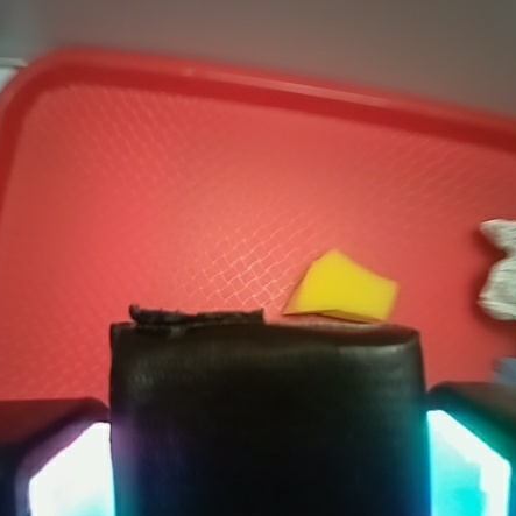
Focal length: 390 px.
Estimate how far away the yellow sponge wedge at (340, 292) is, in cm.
23.8
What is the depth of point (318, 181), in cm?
26.2
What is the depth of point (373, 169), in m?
0.27
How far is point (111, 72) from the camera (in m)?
0.25
